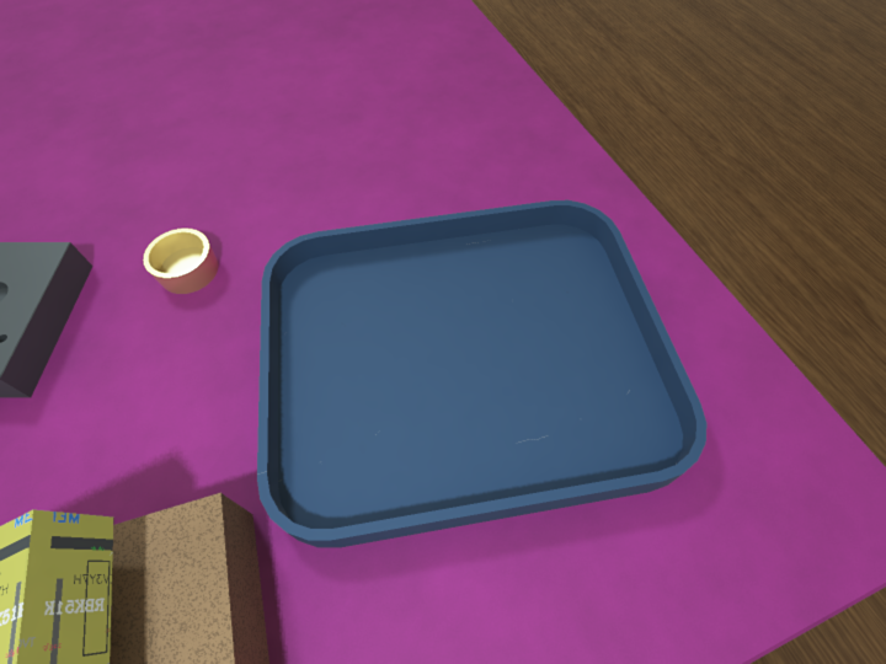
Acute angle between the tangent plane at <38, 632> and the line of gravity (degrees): 22 deg
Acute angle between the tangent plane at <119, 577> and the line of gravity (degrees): 90 deg
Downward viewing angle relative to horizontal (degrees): 58 deg
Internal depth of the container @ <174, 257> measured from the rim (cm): 1.6 cm
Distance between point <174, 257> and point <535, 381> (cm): 28.7 cm
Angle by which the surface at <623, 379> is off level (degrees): 0 deg
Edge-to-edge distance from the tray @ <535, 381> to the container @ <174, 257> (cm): 4.7 cm
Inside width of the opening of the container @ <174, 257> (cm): 4.0 cm
